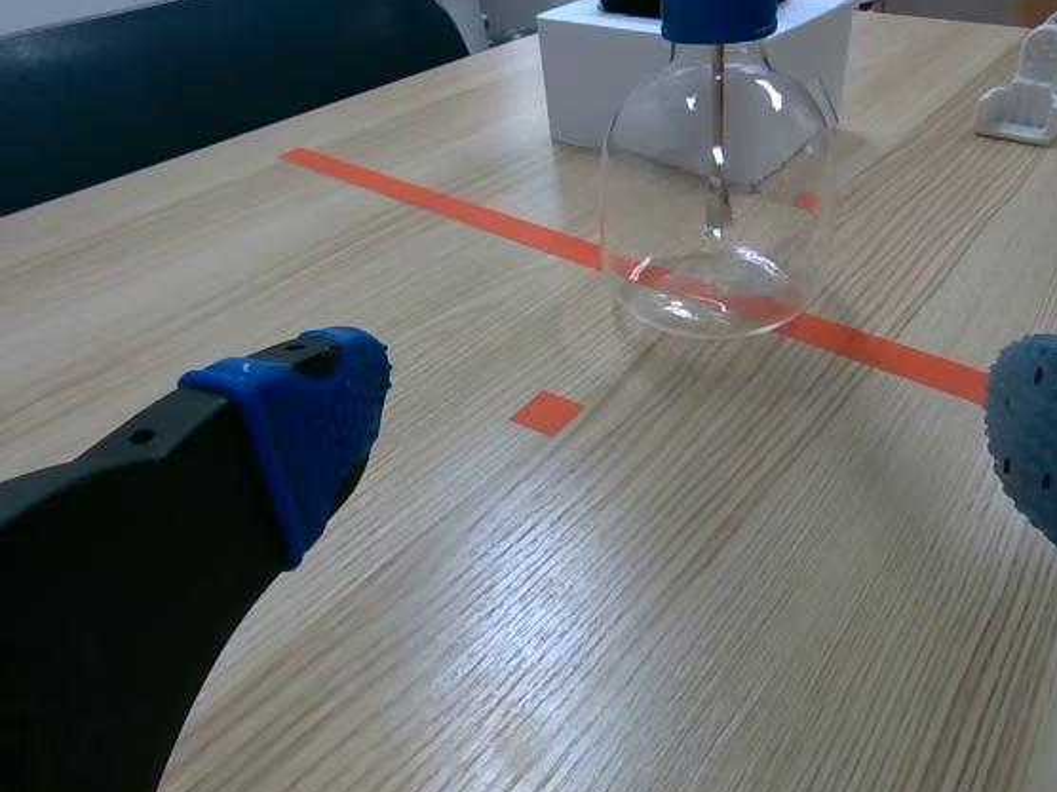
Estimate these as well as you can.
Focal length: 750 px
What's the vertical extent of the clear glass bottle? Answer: 10.4 cm
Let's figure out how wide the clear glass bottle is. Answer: 8.9 cm
